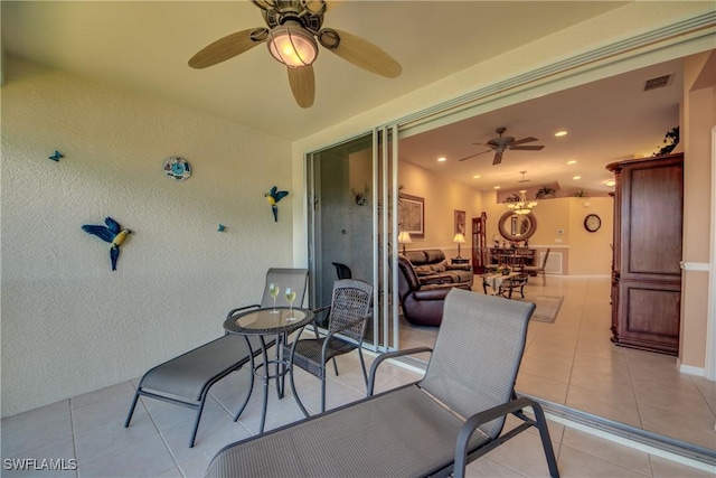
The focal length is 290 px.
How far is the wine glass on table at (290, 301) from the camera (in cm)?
224.6
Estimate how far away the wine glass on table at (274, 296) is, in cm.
239.3
